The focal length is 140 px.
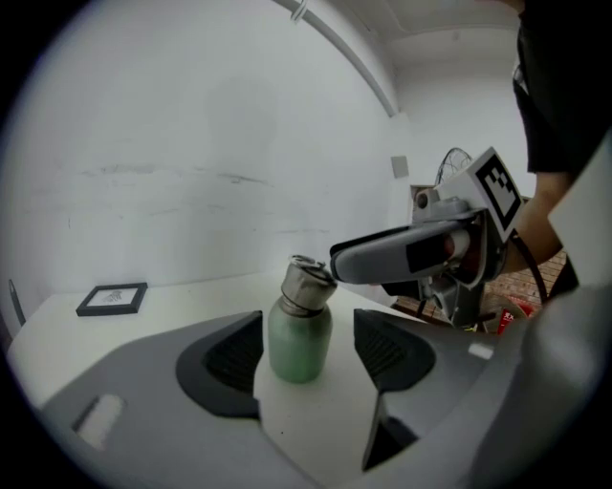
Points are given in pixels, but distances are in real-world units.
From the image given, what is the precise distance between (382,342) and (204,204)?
1.372 ft

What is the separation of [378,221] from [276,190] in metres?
0.90

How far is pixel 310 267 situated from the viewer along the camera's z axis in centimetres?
12.7

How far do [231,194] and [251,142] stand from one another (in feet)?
0.55

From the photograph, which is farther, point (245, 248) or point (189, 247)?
point (245, 248)

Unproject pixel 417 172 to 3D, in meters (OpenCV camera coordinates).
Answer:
(0.996, -0.644, 1.048)

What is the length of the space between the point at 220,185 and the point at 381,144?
119.3 cm

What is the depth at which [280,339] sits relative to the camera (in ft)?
0.39

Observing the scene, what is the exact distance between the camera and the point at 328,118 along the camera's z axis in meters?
0.53

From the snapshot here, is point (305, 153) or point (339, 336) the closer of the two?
point (339, 336)

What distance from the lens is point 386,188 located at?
43.58 inches

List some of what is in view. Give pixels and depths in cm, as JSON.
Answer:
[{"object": "metal screw lid", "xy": [306, 283], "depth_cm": 11.8}, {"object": "small green bottle", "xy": [299, 346], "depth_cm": 11.7}]

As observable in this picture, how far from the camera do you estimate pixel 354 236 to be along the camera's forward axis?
2.738 feet

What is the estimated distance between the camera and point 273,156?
0.41 meters

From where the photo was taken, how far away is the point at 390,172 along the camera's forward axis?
1.14 meters

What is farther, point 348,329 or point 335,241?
point 335,241

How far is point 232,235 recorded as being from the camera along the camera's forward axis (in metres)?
0.38

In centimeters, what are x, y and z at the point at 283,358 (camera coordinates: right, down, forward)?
(-2.5, 11.8, 12.2)
